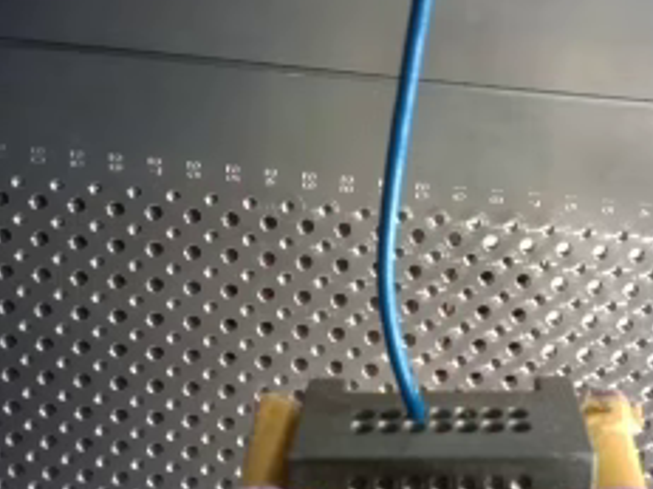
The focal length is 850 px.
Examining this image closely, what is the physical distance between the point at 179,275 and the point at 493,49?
208 millimetres

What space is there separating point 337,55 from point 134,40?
103 millimetres

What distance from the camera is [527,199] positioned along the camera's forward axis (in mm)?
453

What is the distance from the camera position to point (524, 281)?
0.469 meters

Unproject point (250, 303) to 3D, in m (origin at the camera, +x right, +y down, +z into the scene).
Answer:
(-0.042, 0.033, 0.482)

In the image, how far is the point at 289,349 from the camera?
486 mm

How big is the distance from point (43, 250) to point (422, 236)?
20.5 centimetres

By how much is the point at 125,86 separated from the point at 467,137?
0.178m

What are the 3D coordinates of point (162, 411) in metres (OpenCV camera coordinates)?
(-0.094, 0.096, 0.501)

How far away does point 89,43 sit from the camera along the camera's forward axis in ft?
1.502

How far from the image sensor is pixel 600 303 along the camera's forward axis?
1.518 ft

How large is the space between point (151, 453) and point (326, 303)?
13.9 centimetres

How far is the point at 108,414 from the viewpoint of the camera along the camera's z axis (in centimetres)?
50.4

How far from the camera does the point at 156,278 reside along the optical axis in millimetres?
486

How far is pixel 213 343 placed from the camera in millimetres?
491

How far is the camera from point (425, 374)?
0.483 meters

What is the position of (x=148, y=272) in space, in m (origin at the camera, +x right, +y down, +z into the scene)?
(-0.097, 0.016, 0.483)

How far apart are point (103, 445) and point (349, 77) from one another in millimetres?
255
